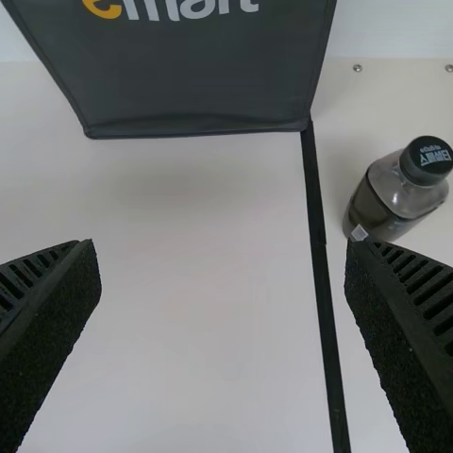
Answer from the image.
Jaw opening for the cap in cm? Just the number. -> 3.7
